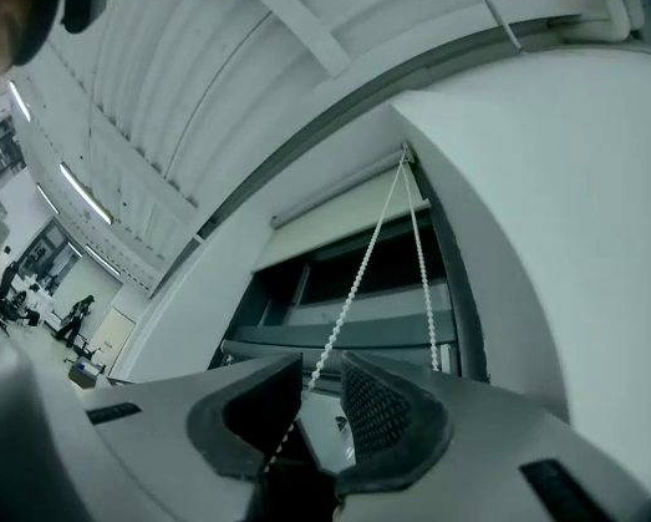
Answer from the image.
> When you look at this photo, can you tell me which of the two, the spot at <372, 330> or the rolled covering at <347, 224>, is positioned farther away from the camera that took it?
the rolled covering at <347, 224>
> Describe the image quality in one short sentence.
The image has strong wide-angle distortion and a cool, greenish tint.
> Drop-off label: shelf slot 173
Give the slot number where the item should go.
Slot 173
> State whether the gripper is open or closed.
Partly open
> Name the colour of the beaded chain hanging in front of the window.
White
